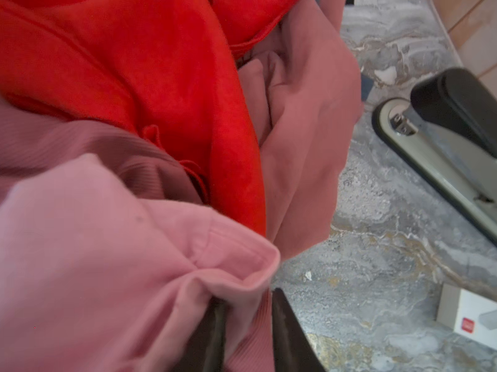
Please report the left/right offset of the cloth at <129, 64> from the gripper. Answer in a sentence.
Lining my fingers up with the cloth at <129, 64> takes a sideways move of 6.3 centimetres to the left.
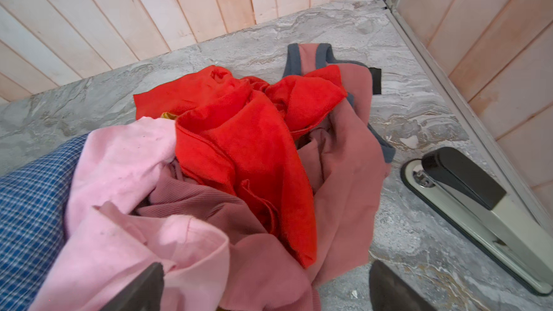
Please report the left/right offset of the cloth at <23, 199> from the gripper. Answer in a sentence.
Lining my fingers up with the cloth at <23, 199> takes a sideways move of 22.5 centimetres to the left.
